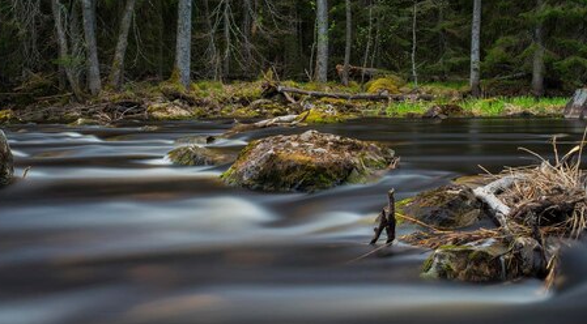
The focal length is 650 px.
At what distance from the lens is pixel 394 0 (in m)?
28.1

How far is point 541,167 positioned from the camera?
12.7ft

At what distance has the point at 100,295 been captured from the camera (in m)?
2.98

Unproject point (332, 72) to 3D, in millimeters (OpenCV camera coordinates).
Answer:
(2004, -4586, 32922)

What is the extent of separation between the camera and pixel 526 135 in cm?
994

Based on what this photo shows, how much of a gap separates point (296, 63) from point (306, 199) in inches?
1160

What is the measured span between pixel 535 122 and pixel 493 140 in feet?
13.4

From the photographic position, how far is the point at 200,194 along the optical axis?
5.44 meters

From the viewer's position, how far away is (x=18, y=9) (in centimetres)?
1938

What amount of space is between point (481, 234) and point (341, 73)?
22.6 metres

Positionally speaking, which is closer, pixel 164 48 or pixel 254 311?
pixel 254 311

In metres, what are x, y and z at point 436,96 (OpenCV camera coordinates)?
(4.37, -2.03, 19.81)

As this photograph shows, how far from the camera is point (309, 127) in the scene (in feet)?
40.1

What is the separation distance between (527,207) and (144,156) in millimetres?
5715

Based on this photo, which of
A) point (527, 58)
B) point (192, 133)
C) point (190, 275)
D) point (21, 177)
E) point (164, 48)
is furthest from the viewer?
point (164, 48)

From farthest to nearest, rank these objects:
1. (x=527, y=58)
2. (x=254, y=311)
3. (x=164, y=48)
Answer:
1. (x=164, y=48)
2. (x=527, y=58)
3. (x=254, y=311)

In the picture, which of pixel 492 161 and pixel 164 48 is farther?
pixel 164 48

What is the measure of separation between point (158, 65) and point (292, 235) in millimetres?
25505

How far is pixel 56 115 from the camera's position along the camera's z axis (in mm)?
16949

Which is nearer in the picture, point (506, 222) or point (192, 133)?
point (506, 222)

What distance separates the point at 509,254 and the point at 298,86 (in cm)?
1738

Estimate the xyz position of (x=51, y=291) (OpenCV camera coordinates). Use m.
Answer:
(-1.14, 0.61, 3.05)

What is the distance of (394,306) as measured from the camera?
2.82 meters
